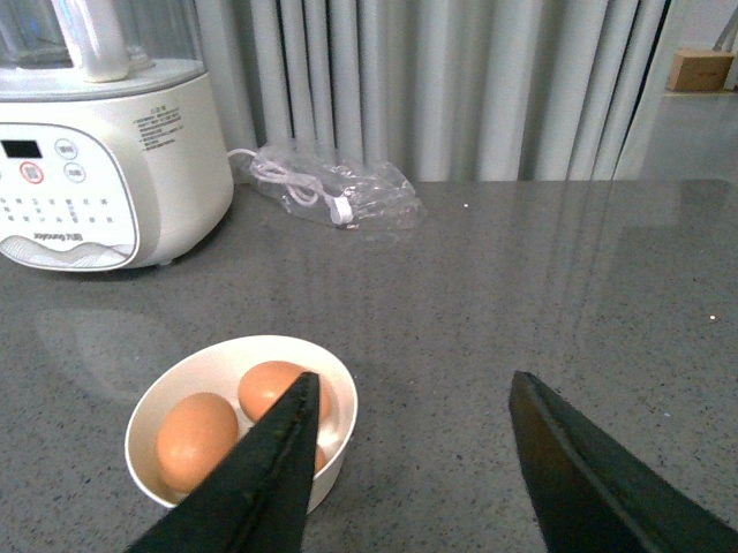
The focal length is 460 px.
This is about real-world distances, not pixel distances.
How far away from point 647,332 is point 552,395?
0.327 metres

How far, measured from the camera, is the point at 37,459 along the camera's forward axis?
270 mm

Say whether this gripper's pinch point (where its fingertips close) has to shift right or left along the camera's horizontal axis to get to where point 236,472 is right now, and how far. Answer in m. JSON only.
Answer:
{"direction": "left", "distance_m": 0.028}

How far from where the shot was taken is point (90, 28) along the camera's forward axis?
1.144 feet

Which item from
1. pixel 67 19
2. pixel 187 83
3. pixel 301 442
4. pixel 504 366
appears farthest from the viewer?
pixel 187 83

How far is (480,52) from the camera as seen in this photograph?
1.886 feet

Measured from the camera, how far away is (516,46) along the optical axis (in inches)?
21.59

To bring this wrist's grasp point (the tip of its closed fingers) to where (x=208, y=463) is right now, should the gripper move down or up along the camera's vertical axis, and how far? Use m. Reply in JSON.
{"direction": "down", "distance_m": 0.069}

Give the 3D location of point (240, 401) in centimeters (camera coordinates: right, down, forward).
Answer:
(-7.6, 7.0, 27.0)

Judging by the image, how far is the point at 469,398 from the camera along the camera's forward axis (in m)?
0.304

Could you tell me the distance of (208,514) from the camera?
0.062 m

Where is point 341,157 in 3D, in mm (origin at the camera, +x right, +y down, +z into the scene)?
(-38, -168, 615)

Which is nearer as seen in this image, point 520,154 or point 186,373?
point 186,373

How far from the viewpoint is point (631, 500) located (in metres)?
0.064

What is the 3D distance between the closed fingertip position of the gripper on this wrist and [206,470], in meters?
0.172

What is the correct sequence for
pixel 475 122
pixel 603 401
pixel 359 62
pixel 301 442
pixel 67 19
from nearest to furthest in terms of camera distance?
pixel 301 442, pixel 603 401, pixel 67 19, pixel 359 62, pixel 475 122

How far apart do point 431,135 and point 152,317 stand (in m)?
0.424

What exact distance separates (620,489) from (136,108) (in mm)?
410

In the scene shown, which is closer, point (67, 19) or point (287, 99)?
point (67, 19)

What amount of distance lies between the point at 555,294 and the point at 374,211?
0.215m

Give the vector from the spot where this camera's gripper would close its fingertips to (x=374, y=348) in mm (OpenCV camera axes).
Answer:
(-5, 28, 249)

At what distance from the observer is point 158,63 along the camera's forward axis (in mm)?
454

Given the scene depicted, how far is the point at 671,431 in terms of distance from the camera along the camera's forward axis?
27.8 cm

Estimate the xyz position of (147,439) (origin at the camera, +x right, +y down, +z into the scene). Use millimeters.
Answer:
(-115, 81, 236)

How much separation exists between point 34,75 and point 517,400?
1.509 feet
